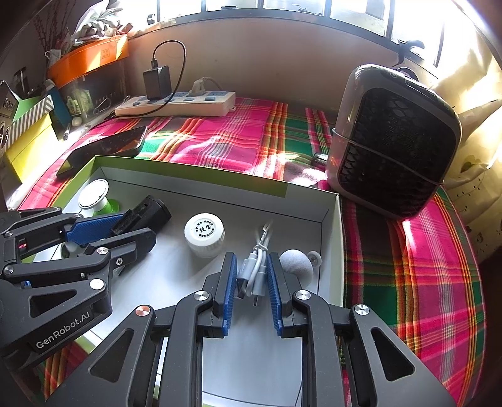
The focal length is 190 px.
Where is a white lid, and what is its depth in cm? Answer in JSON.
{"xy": [204, 232], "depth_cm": 12.3}
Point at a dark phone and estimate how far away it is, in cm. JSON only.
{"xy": [128, 143], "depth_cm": 21.5}
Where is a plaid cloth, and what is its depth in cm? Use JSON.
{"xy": [410, 256], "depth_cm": 13.4}
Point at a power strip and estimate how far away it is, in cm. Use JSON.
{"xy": [211, 103], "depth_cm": 27.2}
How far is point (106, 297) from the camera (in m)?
0.06
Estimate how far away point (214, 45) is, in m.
0.32
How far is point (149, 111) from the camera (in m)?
0.29
